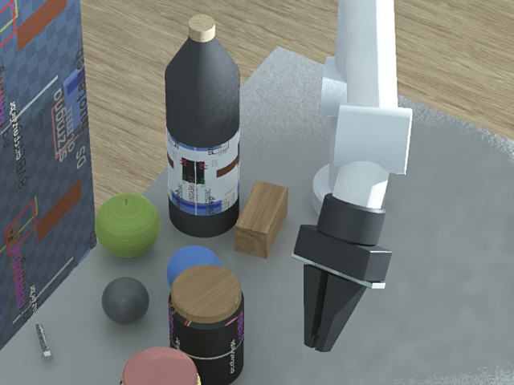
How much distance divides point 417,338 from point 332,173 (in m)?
0.238

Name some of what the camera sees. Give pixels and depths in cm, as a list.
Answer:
- ball (125, 301): 225.0 cm
- bolt (44, 345): 225.3 cm

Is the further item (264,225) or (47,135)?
(47,135)

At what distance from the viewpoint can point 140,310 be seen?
2.260m

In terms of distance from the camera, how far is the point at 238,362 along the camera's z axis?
7.253 feet

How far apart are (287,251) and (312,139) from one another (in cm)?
20.2

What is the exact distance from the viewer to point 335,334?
2070 mm

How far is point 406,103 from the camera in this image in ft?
8.420

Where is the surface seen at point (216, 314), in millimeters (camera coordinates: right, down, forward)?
(-45, 134, 2128)

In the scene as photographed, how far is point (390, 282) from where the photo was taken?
2.341m

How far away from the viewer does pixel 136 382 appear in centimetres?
208.2

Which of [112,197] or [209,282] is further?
[112,197]

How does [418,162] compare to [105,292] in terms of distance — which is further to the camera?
[418,162]

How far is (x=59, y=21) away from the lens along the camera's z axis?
2799 millimetres

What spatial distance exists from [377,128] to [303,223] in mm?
414

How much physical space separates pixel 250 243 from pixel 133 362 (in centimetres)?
30.8

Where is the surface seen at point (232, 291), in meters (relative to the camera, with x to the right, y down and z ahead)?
(-0.027, 0.110, 2.150)

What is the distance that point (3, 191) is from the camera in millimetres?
2847
